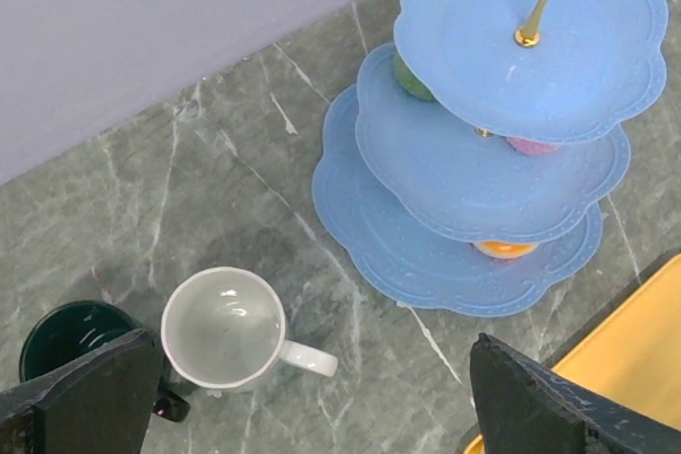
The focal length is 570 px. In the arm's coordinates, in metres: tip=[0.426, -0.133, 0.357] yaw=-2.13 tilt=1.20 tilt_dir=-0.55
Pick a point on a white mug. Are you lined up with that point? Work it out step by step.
White mug: at (226, 343)
Going straight down, the gripper lands at: (328, 421)
Error right in the picture ≈ -0.085 m
Error up in the picture ≈ 0.060 m
Picture right, in the arm's axes = (cos(yaw), sin(yaw)) = (cos(-2.13), sin(-2.13)) = (-0.531, -0.848)
Picture up, in the arm's axes = (-sin(yaw), cos(yaw)) = (0.848, -0.531)
Move = error right * picture right + error up * picture up = -0.085 * (-0.531, -0.848) + 0.060 * (0.848, -0.531) = (0.096, 0.040) m
Target = tip + move = (0.426, -0.133) + (0.096, 0.040) = (0.522, -0.093) m
Length of the move = sqrt(0.096^2 + 0.040^2) = 0.104 m
Lined up (within 0.02 m)? 0.104 >= 0.02, so no
